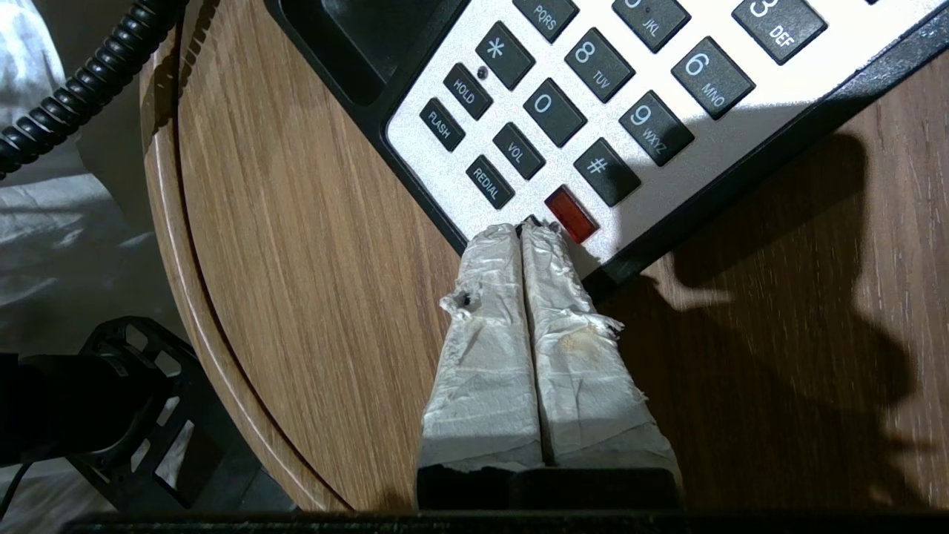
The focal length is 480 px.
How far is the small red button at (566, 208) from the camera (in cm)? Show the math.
Physical size ≈ 1.4 cm
Edges: (553, 192), (589, 237)
Size in pixels = sqrt((589 - 553)^2 + (237 - 192)^2) = 58 px
Distance = focal length * physical size / size in pixels = 480 * 1.4 / 58 = 11.6 cm
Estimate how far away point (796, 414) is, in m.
0.138
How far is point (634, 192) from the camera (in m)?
0.110
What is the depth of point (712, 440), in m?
0.150
